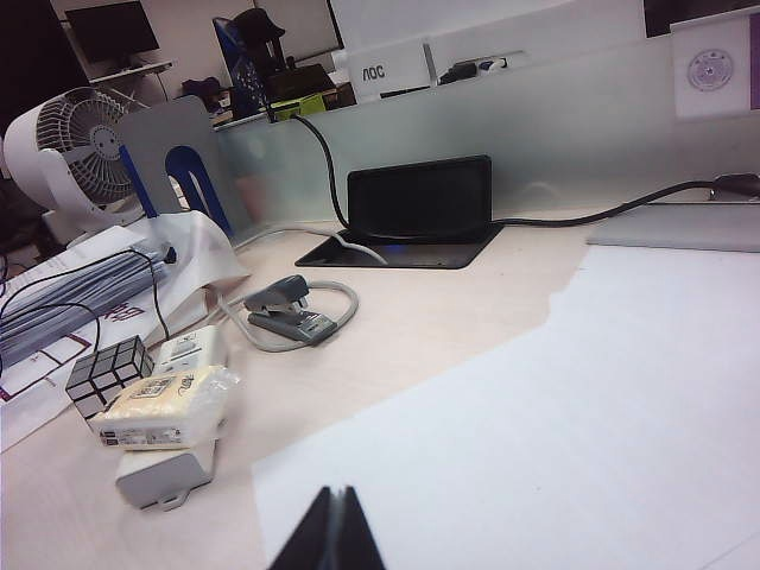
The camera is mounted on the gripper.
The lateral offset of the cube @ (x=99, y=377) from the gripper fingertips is 237mm to the left.
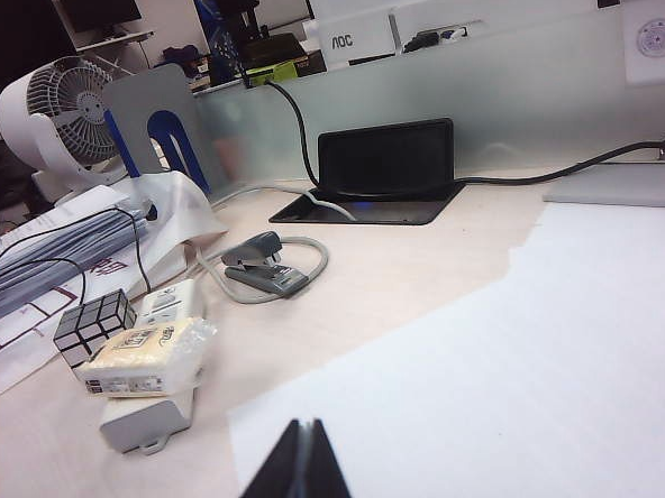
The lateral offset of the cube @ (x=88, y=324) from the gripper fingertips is 232mm to the left.
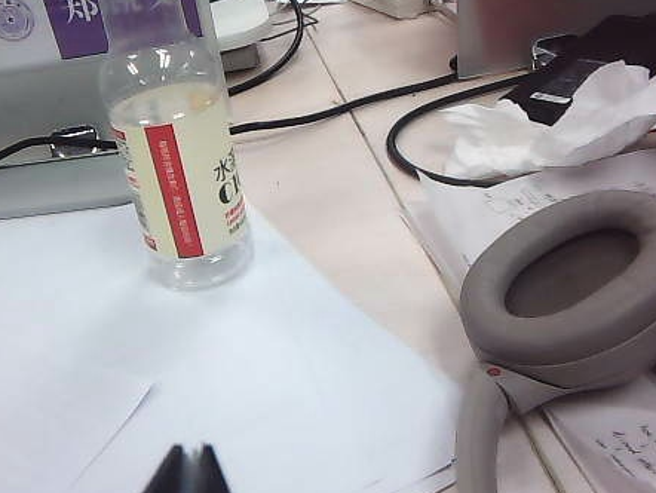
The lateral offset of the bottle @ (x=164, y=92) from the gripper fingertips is 42mm to the left.
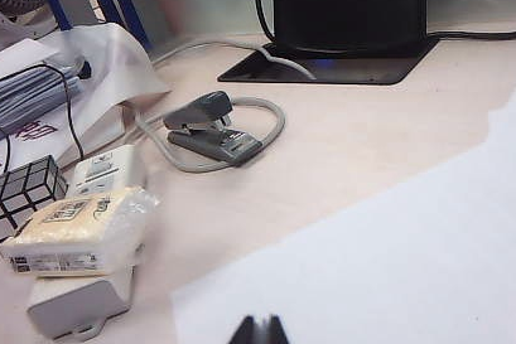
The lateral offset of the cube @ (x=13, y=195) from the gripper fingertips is 234mm to the left.
